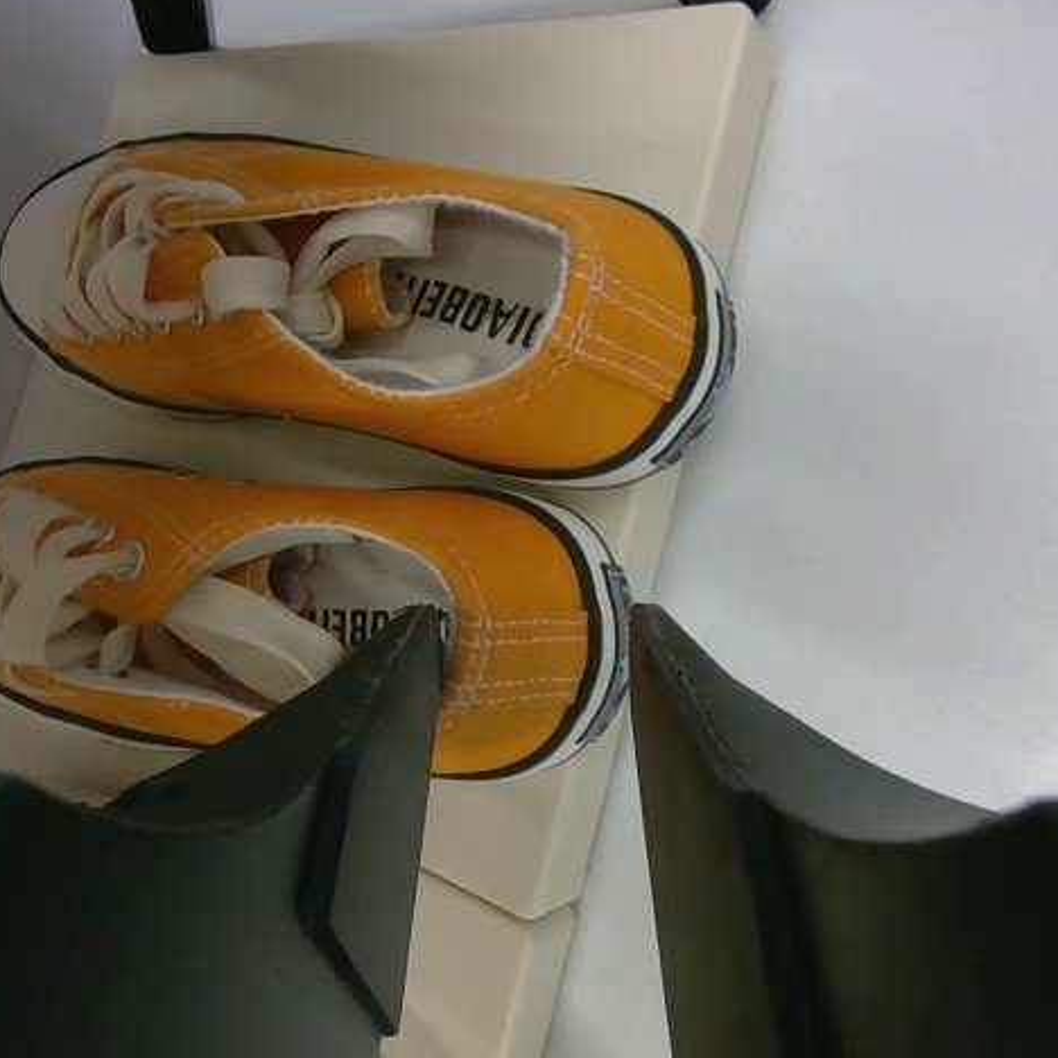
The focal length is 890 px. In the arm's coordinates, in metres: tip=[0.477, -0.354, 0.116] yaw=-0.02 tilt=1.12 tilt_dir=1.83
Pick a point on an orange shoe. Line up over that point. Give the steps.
Orange shoe: pixel (448, 324)
Spot straight below the gripper: (617, 638)
Offset right in the image ≈ -0.048 m
Offset up in the image ≈ 0.079 m
Image right, in the arm's axes = (cos(yaw), sin(yaw)) = (cos(-0.02), sin(-0.02)) = (1.000, -0.020)
Image up, in the arm's axes = (-sin(yaw), cos(yaw)) = (0.020, 1.000)
Move = offset right × image right + offset up × image up = -0.048 × (1.000, -0.020) + 0.079 × (0.020, 1.000) = (-0.046, 0.080) m
Goal = tip + move = (0.477, -0.354) + (-0.046, 0.080) = (0.431, -0.274) m
Length of the move = √((-0.046)² + 0.080²) = 0.092 m
Lined up to begin with (within 0.02 m)? 0.092 ≥ 0.02, so no
